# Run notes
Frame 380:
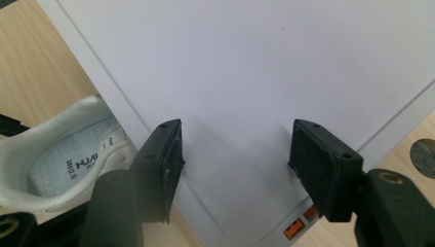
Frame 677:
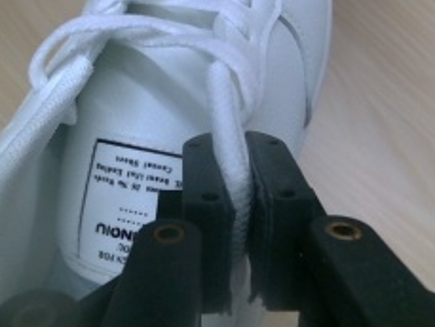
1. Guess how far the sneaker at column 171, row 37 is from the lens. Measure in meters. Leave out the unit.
0.118
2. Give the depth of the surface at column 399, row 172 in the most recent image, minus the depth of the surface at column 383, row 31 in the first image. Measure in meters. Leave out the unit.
0.080
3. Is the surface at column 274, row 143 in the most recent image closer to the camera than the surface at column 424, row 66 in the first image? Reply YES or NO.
YES.
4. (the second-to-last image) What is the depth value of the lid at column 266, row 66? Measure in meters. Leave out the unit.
0.166
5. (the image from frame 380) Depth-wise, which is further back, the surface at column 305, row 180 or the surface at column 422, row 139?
surface at column 422, row 139
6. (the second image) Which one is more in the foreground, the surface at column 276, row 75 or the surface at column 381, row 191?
surface at column 276, row 75
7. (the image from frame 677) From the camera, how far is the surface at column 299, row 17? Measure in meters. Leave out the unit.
0.154
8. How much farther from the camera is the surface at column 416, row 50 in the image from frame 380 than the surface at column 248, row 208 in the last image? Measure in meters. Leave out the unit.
0.072
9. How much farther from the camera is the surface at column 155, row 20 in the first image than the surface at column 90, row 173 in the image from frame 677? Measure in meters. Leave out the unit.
0.056
